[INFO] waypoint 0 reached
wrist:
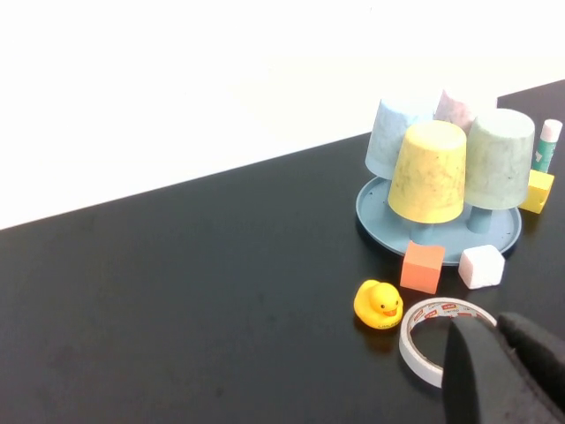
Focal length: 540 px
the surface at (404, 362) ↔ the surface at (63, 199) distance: 42.5 centimeters
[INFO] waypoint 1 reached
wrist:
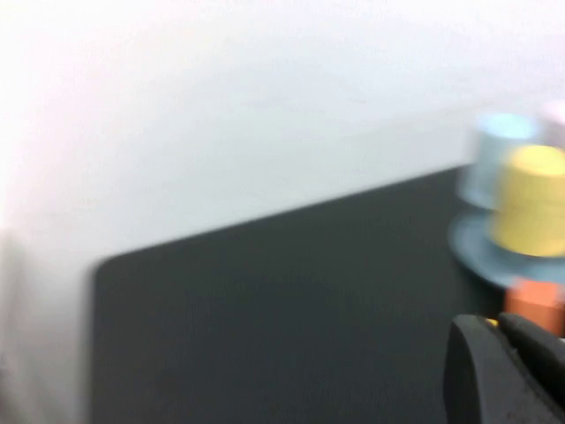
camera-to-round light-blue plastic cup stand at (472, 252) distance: 61.1 centimeters
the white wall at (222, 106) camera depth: 59.2 centimeters
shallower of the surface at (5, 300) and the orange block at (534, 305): The orange block at (534, 305)
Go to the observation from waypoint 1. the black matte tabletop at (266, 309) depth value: 55.6 centimeters
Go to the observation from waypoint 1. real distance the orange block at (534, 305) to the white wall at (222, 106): 37.5 centimeters
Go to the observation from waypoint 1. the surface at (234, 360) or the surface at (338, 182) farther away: The surface at (338, 182)
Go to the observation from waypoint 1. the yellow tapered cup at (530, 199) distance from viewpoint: 51.5 centimeters
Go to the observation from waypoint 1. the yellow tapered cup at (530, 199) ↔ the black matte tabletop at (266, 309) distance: 28.0 centimeters
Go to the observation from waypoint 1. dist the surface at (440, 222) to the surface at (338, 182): 13.8 centimeters
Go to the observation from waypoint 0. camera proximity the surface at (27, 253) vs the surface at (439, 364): The surface at (439, 364)
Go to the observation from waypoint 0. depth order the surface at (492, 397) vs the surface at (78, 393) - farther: The surface at (78, 393)
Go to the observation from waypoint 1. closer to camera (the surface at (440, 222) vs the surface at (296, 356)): The surface at (296, 356)
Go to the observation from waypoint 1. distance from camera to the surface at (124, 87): 54.9 centimeters
